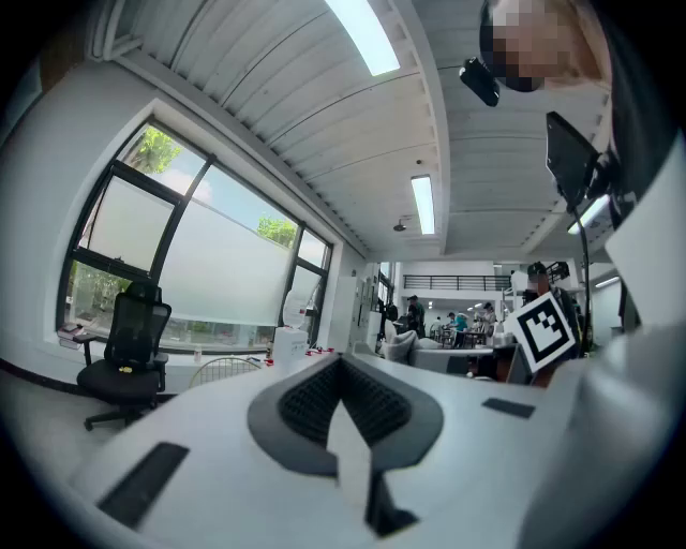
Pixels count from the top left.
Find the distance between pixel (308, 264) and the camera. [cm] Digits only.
285.6
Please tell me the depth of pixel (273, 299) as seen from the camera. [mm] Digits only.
2274
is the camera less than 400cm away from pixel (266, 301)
Yes.
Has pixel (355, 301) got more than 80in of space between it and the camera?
Yes.
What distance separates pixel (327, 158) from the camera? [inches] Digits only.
67.5
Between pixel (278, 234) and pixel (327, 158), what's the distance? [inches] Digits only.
50.4
